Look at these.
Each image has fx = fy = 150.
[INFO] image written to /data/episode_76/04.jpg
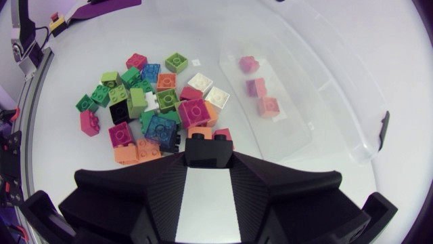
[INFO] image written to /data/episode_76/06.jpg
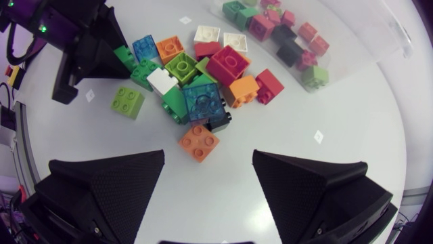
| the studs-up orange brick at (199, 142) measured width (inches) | 1.2 |
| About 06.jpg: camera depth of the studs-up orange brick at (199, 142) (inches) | 6.1 |
